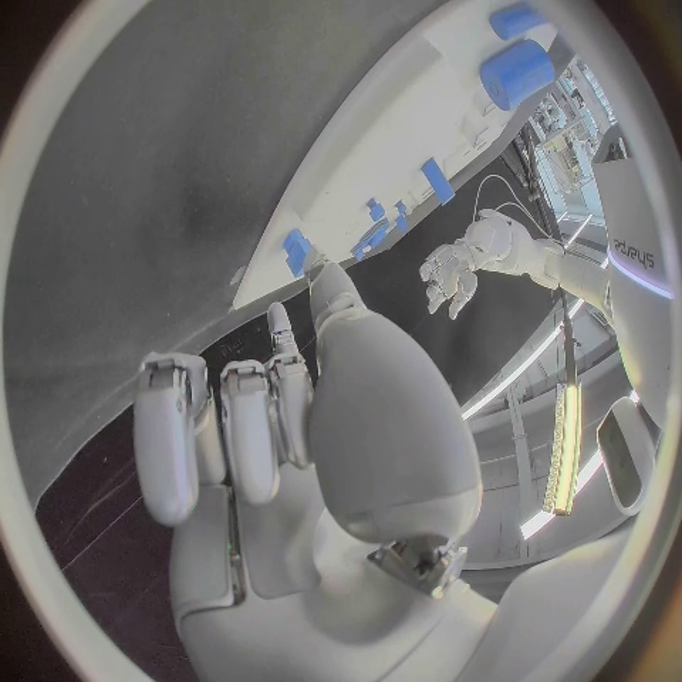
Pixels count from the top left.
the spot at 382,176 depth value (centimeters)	12.8
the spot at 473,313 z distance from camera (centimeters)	101.5
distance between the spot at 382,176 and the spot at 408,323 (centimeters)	106.0
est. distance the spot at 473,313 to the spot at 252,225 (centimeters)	129.5
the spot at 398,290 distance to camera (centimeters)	106.1
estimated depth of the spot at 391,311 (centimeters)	109.8
